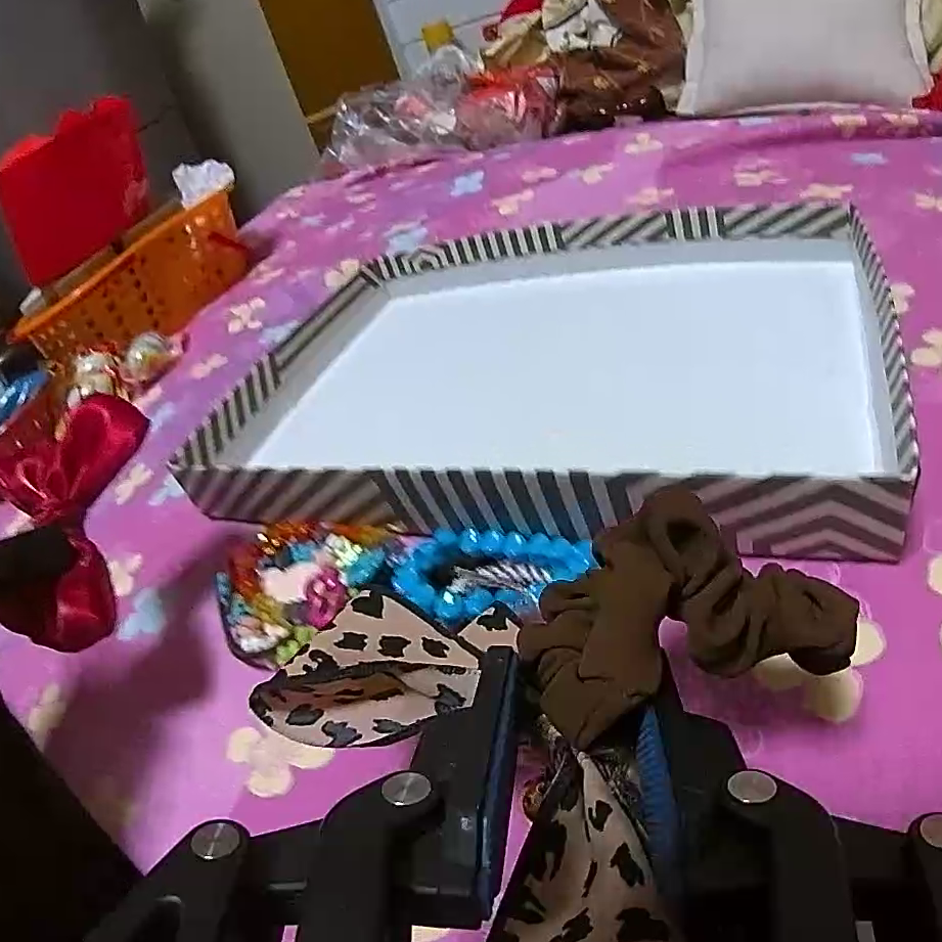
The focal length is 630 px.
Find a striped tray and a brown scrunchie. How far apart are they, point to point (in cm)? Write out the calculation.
Striped tray: at (780, 512), depth ≈ 18.1 cm
Brown scrunchie: at (667, 564), depth ≈ 10.8 cm
Offset across the image ≈ 4.8 cm
Depth offset = 18.1 − 10.8 = 7.3 cm
Straight-line distance = √(offset across the image² + depth offset²) = √(4.8² + 7.3²) = 8.7 cm
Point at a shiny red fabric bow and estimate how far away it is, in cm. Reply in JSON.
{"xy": [53, 480], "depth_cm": 18.8}
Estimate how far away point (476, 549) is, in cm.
22.1
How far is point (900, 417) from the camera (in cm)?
18.6
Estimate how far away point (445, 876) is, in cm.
6.5
